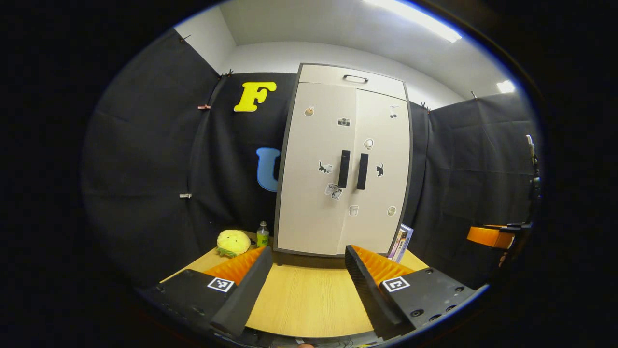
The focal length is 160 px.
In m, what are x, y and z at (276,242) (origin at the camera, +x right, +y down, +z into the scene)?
(-0.132, 0.323, 0.578)

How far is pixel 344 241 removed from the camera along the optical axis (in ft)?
1.833

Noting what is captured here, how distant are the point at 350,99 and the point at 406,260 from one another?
0.974 meters

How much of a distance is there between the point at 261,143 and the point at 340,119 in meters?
0.562

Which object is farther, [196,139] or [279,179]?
[196,139]

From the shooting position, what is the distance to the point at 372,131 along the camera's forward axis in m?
0.545

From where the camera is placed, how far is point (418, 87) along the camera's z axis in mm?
933

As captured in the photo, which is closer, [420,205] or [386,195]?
[386,195]

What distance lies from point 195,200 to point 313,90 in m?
1.109

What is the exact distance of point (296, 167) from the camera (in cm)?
56.4

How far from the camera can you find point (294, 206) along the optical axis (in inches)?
22.35

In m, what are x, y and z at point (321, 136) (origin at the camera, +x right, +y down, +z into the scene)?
(0.051, -0.163, 0.553)

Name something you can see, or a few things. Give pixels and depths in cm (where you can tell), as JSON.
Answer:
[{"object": "yellow plush toy", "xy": [232, 241], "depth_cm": 63.3}, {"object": "small bottle", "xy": [262, 235], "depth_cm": 71.6}, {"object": "shoe cabinet", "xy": [345, 164], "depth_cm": 53.0}, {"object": "desk", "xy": [309, 300]}]

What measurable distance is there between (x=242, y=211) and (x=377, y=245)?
2.784ft

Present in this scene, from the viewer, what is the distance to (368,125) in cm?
54.5

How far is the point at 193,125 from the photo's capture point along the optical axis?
832 mm

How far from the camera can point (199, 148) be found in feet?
2.942
